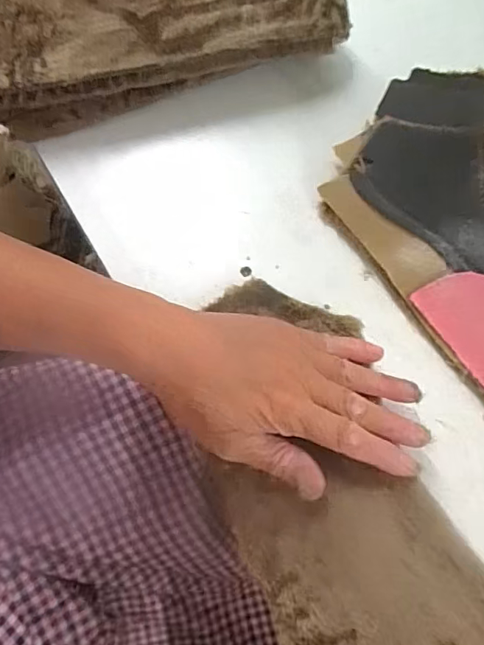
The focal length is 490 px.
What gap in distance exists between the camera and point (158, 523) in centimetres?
38.0

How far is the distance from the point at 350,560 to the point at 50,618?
232 mm

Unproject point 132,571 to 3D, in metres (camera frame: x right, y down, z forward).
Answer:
(-0.086, 0.192, 0.418)

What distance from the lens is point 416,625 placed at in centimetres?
26.8

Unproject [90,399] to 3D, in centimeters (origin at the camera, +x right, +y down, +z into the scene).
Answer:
(-11.5, 5.6, 38.5)

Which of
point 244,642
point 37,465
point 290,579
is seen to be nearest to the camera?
point 290,579

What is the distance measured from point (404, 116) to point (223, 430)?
268 mm

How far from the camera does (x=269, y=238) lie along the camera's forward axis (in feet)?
1.264

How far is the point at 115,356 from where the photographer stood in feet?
0.969

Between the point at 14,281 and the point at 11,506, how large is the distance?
17.0 centimetres

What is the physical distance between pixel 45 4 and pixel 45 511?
1.332 feet

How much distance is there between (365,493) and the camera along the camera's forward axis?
0.298 meters

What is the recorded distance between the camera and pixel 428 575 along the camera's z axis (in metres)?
0.279

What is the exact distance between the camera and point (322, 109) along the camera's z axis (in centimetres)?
44.1

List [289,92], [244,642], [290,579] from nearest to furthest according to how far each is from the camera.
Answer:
1. [290,579]
2. [289,92]
3. [244,642]

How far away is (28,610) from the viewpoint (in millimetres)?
374

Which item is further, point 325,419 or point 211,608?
point 211,608

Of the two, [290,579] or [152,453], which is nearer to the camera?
[290,579]

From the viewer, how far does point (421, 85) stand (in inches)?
14.21

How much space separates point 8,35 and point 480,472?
0.479 meters

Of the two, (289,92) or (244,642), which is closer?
(289,92)

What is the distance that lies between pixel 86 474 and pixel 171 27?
1.220ft

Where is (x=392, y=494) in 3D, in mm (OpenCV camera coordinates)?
(86, 96, 298)
